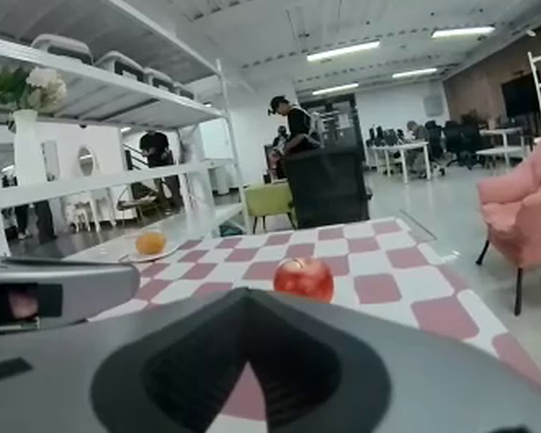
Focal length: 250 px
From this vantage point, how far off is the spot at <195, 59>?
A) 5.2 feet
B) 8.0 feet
A)
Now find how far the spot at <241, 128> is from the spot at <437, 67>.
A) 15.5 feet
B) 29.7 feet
A)
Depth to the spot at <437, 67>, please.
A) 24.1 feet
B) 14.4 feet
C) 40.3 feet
B)
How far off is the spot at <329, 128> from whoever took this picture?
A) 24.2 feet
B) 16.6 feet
B)
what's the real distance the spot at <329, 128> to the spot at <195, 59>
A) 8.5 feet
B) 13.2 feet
B)
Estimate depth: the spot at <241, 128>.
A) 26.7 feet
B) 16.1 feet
B)
